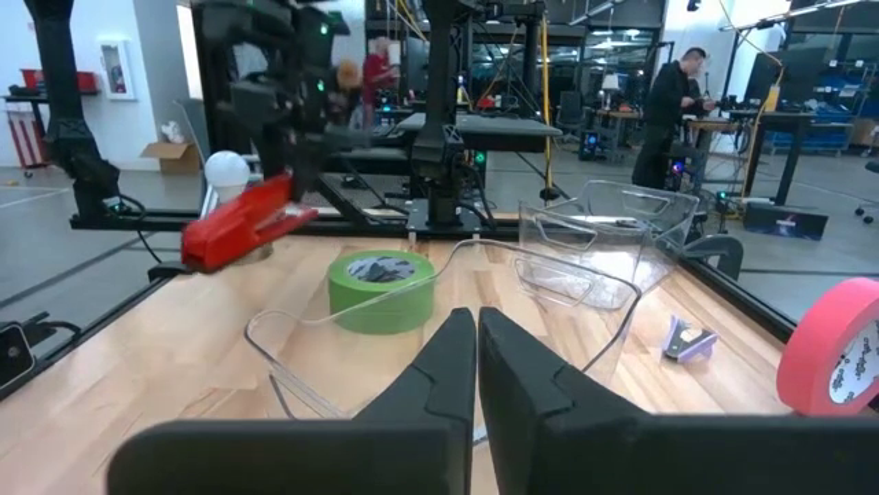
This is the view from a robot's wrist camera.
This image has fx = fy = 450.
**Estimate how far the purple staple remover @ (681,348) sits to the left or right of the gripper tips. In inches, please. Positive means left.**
-9.1

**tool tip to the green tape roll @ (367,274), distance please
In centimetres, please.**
40.2

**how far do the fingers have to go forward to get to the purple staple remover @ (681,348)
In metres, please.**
0.279

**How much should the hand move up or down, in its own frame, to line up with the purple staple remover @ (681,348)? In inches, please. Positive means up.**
-7.4

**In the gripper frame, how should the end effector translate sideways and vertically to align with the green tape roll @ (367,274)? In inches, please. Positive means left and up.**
[3.4, -5.7]

